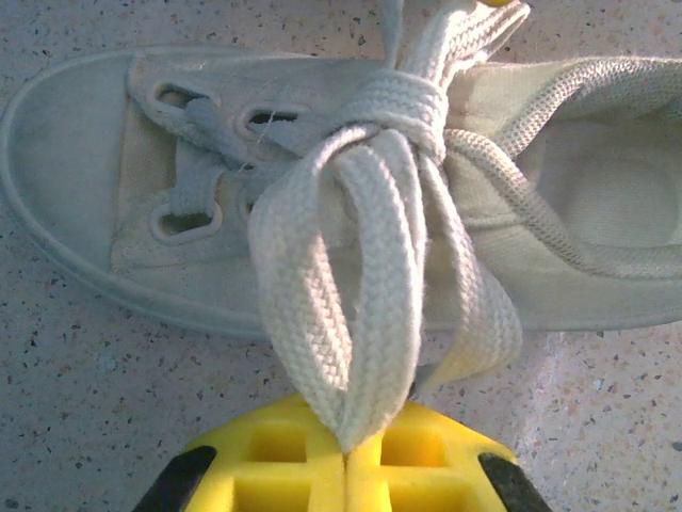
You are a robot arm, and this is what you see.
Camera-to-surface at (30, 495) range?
It's 161 mm away.
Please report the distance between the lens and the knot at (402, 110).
It's 75 mm away.
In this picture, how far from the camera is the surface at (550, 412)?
The depth is 157 mm.
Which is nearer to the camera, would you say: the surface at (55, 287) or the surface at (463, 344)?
The surface at (463, 344) is closest.
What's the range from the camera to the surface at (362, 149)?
I'd say 72 mm.
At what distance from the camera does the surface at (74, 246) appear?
Maybe 125 mm.
